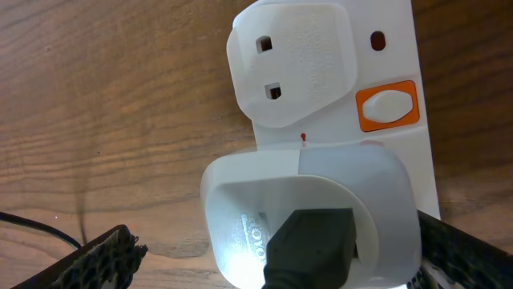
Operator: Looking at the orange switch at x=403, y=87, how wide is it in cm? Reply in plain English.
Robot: Maybe 2.1 centimetres.
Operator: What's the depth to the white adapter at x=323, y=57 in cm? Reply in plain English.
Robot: Maybe 9.2 centimetres.
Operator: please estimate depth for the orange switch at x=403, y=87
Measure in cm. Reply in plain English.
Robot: The orange switch at x=403, y=87 sits about 9.1 centimetres away.
